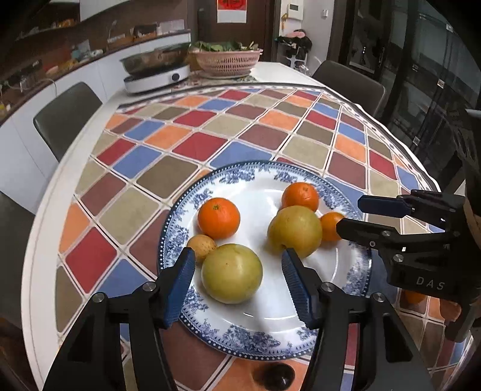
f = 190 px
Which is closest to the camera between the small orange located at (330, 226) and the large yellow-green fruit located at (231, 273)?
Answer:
large yellow-green fruit
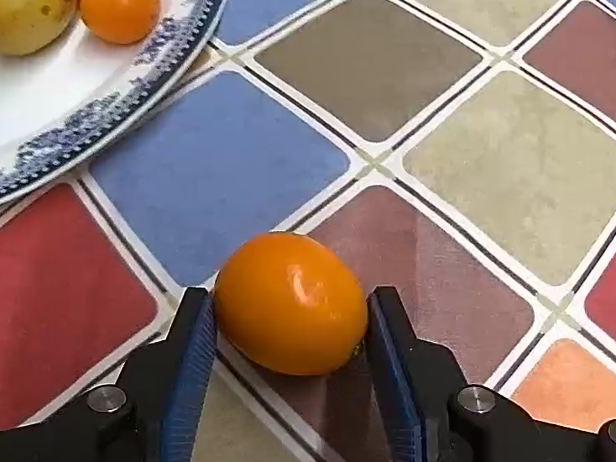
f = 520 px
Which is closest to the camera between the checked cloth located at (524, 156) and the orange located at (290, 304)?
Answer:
orange
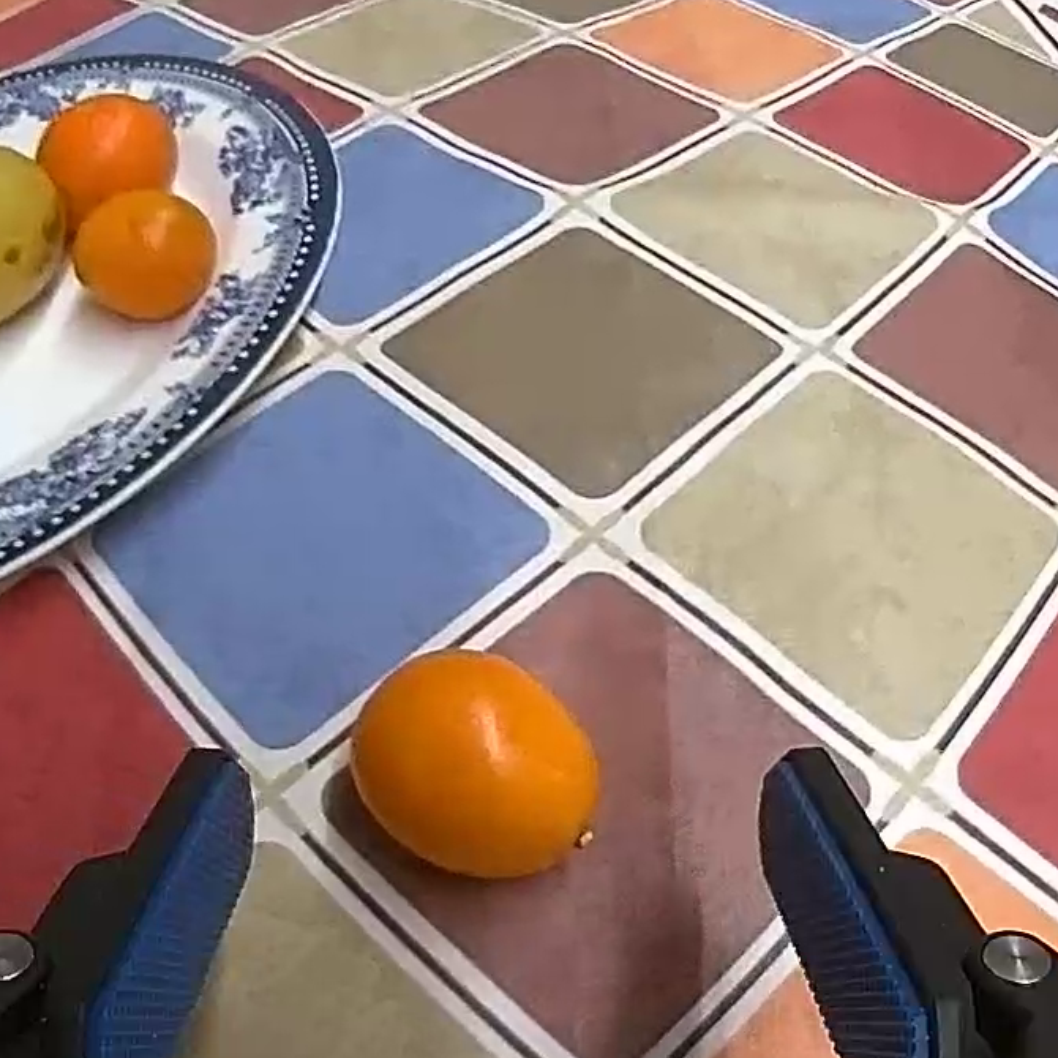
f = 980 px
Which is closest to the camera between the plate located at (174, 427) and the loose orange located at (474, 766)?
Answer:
loose orange
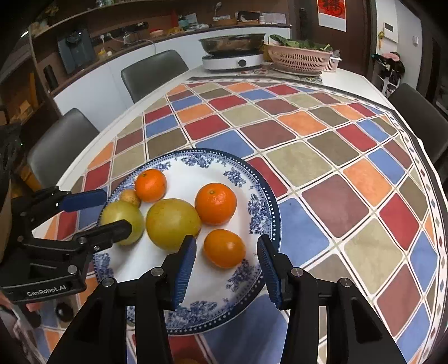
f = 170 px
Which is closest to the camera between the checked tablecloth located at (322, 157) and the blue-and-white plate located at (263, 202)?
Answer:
blue-and-white plate
